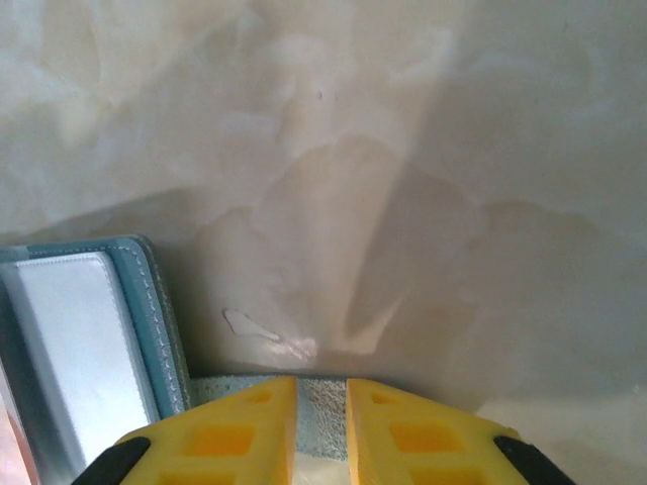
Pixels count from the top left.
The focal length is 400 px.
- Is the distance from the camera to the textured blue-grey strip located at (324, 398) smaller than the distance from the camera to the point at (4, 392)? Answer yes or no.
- yes
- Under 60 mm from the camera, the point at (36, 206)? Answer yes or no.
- no
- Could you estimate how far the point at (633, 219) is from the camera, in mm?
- 65 mm
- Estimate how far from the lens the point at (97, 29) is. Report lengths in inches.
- 4 in
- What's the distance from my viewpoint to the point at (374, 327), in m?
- 0.09 m
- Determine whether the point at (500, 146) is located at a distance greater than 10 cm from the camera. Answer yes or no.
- no
